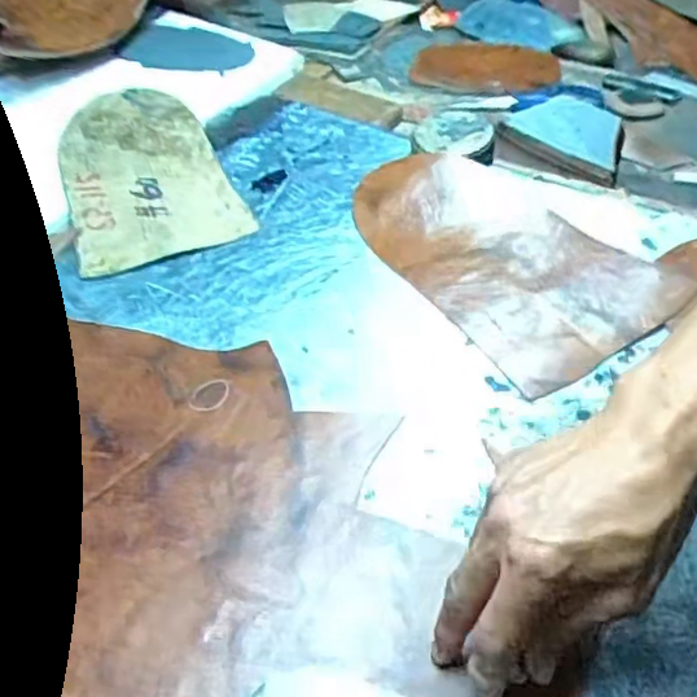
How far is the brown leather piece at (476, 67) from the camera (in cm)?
87.5
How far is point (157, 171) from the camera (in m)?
0.705
